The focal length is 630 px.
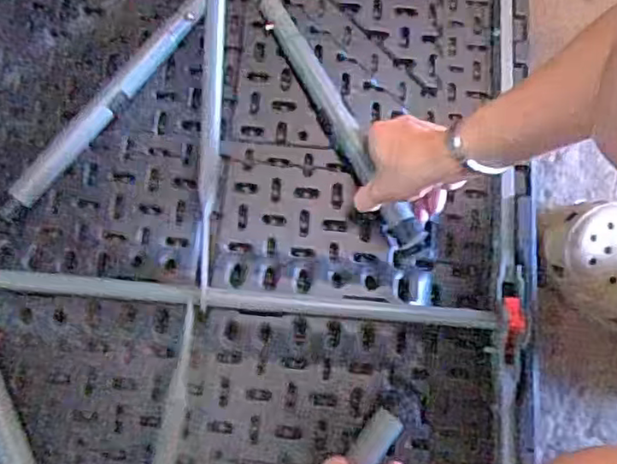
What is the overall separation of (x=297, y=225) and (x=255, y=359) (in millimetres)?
132

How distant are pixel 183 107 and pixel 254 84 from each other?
0.249ft

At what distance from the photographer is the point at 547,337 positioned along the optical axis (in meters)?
0.612

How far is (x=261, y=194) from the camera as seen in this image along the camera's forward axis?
2.004ft

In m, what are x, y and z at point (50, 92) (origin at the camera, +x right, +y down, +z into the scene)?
(-0.264, -0.143, 0.631)

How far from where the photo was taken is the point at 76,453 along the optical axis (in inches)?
21.70

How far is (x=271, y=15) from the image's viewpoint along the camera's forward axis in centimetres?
65.0

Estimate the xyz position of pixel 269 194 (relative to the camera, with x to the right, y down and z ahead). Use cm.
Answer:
(-3.8, -3.7, 61.1)

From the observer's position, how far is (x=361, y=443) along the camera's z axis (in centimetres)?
56.2

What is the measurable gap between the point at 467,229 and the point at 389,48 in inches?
8.22

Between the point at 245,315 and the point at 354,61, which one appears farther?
the point at 354,61

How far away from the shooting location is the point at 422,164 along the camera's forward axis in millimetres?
494

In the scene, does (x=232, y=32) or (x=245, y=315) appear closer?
(x=245, y=315)

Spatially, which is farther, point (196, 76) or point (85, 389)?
point (196, 76)

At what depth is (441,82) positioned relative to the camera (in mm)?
649

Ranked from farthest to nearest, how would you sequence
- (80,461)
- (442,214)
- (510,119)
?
(442,214) > (80,461) > (510,119)

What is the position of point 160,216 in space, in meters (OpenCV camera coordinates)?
(-0.143, -0.015, 0.599)

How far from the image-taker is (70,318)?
0.570 meters

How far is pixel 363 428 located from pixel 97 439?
236mm

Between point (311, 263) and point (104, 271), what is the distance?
190 millimetres

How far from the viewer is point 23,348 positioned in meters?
0.565

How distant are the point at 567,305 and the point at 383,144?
0.240 metres

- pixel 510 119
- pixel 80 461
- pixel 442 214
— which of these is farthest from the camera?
pixel 442 214
